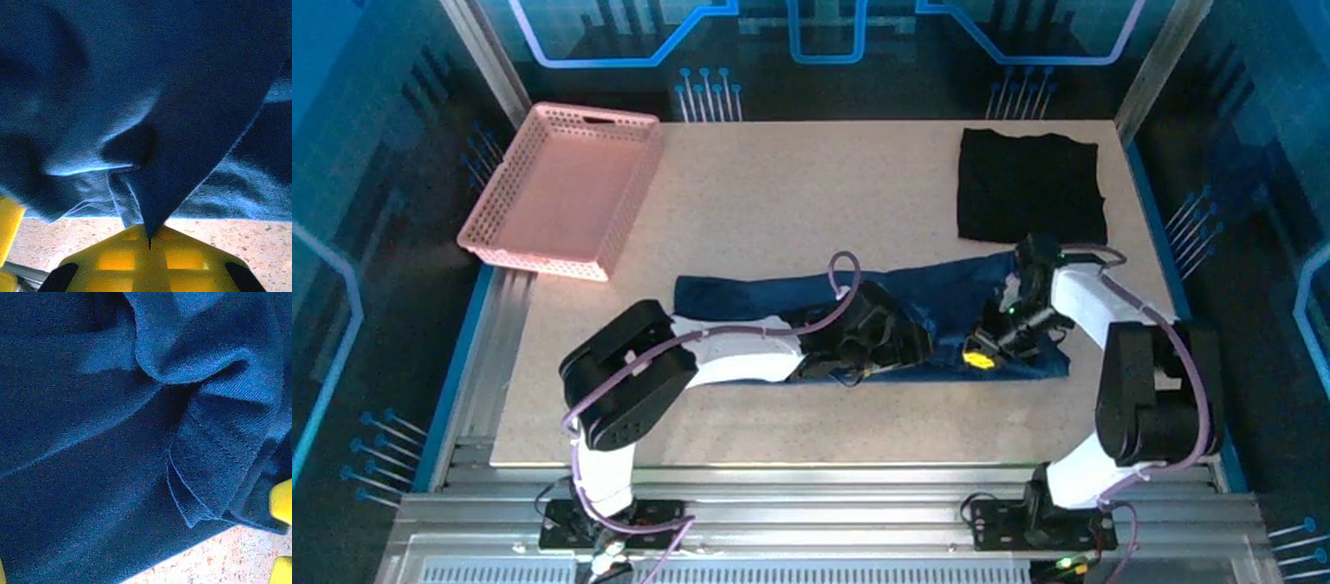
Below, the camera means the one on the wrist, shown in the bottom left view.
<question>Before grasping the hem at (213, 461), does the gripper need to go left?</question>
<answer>no</answer>
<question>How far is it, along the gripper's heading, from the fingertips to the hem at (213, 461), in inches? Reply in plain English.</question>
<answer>In the pointing direction, the distance still to close between the jaws and the hem at (213, 461) is 1.4 inches.</answer>
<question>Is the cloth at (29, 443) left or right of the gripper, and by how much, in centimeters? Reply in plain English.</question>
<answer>Seen from the wrist camera, the cloth at (29, 443) is offset from the fingertips by 3.4 centimeters to the left.</answer>
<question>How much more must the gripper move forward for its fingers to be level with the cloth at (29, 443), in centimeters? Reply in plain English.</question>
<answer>Ignoring sideways offset, the cloth at (29, 443) is ahead of the fingertips along the tool axis by 2.5 centimeters.</answer>
